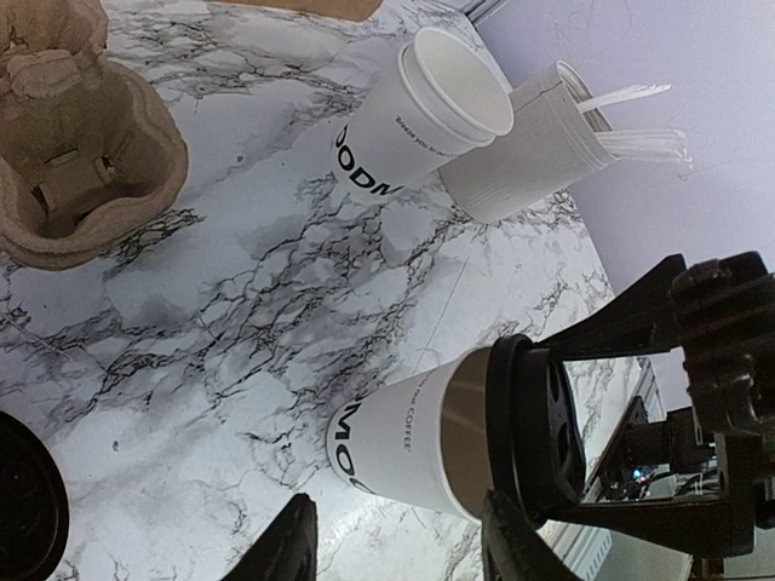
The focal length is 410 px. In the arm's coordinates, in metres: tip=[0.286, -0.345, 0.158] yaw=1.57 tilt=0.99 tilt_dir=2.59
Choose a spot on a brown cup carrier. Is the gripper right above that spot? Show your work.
Brown cup carrier: at (95, 154)
Where the gripper would land: (234, 471)
Error right in the picture: about -0.114 m
Error up in the picture: about 0.162 m
Picture right, in the arm's axes = (cos(yaw), sin(yaw)) = (cos(1.57), sin(1.57)) = (0.001, 1.000)
Picture up, in the arm's axes = (-sin(yaw), cos(yaw)) = (-1.000, 0.001)
Move = error right * picture right + error up * picture up = -0.114 * (0.001, 1.000) + 0.162 * (-1.000, 0.001) = (-0.162, -0.114) m
New position = tip + move = (0.286, -0.345) + (-0.162, -0.114) = (0.124, -0.459) m
Distance to move = sqrt((-0.162)^2 + (-0.114)^2) = 0.198 m
Lined up (within 0.02 m)? 0.198 >= 0.02, so no
